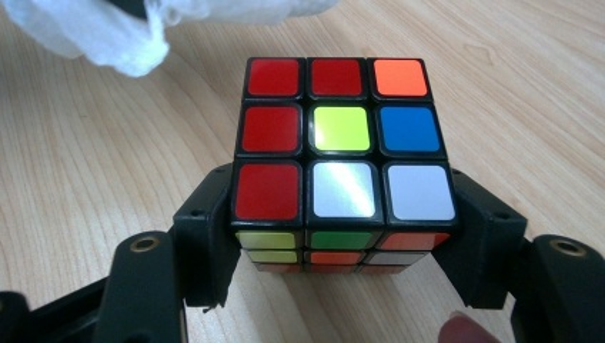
The camera is separated from the spot at pixel (398, 256) by 3.3 inches.
The distance from the camera to the spot at pixel (597, 152) is 6.0 inches.
The estimated depth of the spot at pixel (391, 106) from the camera is 3.0 inches.
The scrambled puzzle cube at (343, 165) appears at a camera distance of 2.7 inches.
In terms of distance to the camera, between the spot at pixel (260, 276) and the spot at pixel (278, 137) the larger belongs to the spot at pixel (260, 276).
The distance from the camera to the spot at pixel (383, 60) comes out to 3.3 inches.
